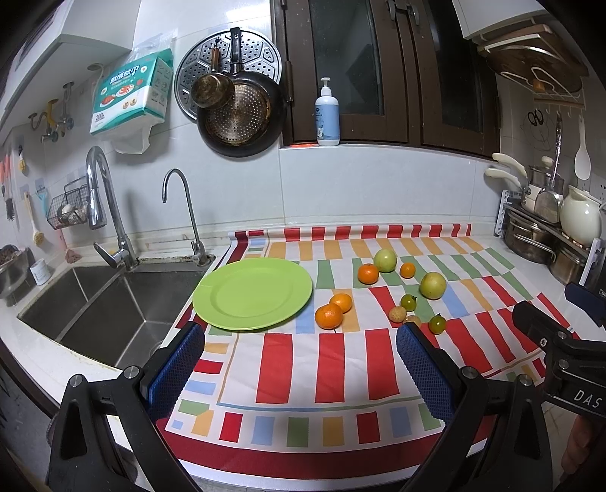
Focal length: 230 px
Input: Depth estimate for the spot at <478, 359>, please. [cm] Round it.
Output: 24 cm
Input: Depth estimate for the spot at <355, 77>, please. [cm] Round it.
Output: 50 cm
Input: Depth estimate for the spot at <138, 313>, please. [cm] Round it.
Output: 62 cm
